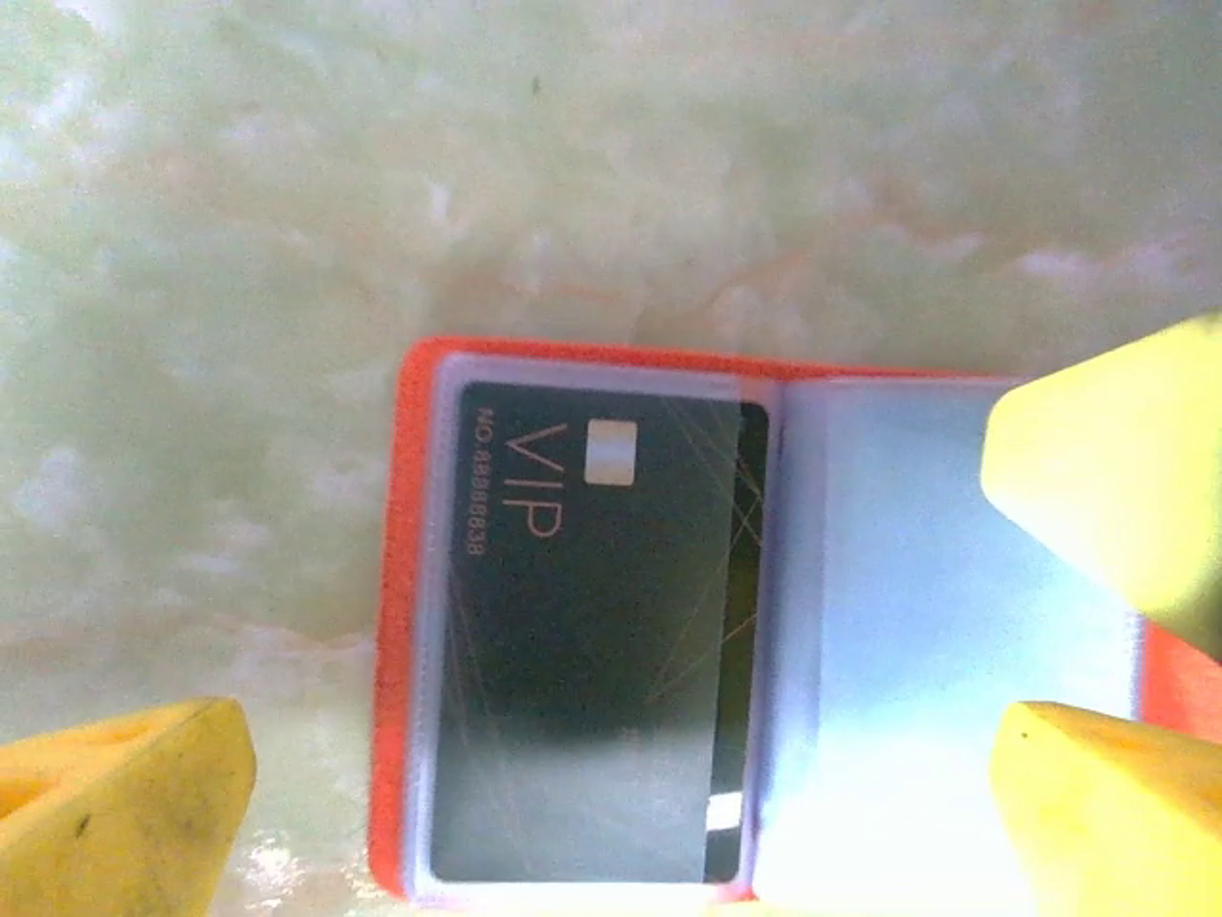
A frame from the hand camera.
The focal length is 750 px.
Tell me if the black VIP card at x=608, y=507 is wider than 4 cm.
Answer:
yes
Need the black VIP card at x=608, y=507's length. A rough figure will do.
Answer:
about 9 cm
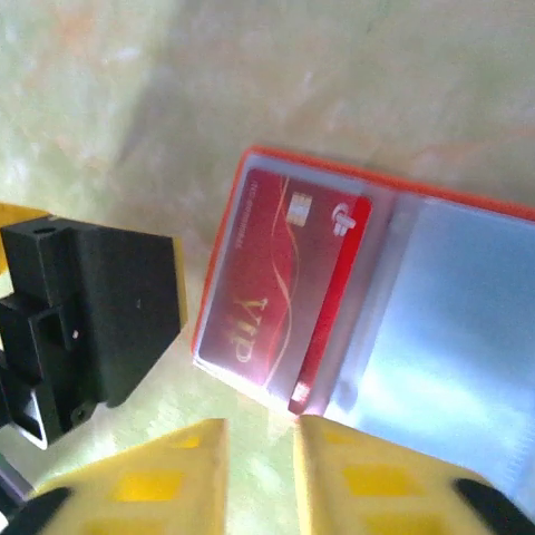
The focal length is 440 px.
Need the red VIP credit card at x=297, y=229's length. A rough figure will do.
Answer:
about 8 cm
